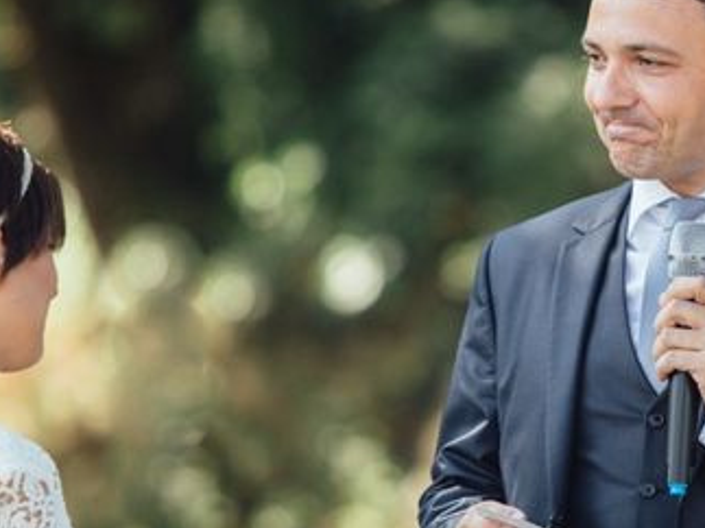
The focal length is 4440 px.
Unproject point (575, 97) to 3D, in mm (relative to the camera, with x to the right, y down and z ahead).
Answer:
(1187, -890, 23646)

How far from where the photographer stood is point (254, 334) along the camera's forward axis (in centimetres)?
2730

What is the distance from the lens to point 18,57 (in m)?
30.3

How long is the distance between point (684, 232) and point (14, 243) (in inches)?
39.2

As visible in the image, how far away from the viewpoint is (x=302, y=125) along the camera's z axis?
2805 cm

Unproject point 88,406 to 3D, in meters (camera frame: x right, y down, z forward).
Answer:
(-1.63, 0.88, 27.47)

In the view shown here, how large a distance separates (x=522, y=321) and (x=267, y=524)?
1939 centimetres

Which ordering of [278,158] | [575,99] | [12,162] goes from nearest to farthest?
[12,162] → [575,99] → [278,158]

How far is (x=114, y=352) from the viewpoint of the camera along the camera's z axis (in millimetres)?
27164

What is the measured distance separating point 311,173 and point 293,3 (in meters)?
1.09

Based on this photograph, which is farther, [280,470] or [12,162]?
[280,470]

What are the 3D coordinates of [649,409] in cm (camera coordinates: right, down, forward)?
(45, 22, 677)

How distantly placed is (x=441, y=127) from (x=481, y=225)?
0.60 metres

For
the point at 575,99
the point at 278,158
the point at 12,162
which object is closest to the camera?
the point at 12,162

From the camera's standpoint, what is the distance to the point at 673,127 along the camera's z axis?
22.5ft

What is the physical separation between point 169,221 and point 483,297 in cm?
2361

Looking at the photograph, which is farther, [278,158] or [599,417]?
[278,158]

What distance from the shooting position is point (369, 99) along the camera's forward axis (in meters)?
25.9

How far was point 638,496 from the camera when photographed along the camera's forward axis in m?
6.73

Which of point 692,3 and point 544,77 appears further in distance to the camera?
point 544,77

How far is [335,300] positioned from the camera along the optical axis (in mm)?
27078

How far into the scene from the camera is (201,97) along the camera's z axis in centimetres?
3096

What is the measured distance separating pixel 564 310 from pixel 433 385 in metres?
19.7
